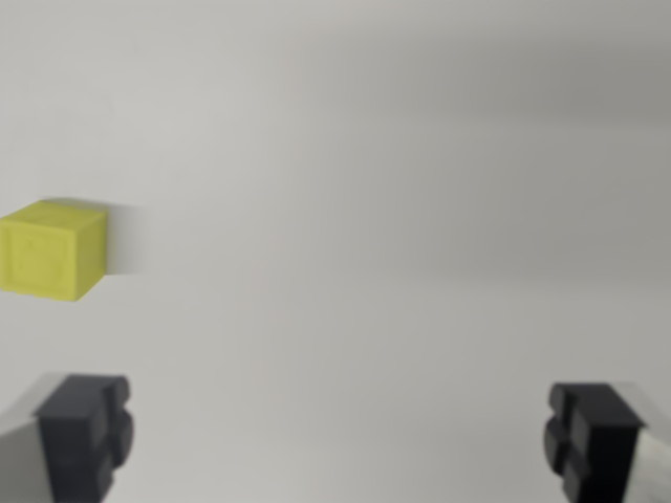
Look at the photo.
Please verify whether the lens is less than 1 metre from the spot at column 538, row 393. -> yes
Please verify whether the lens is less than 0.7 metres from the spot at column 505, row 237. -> yes
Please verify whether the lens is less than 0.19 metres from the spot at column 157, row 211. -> no
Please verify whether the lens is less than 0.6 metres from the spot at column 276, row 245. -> yes
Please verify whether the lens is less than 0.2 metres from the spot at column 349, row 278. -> no
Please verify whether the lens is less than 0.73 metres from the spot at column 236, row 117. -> yes
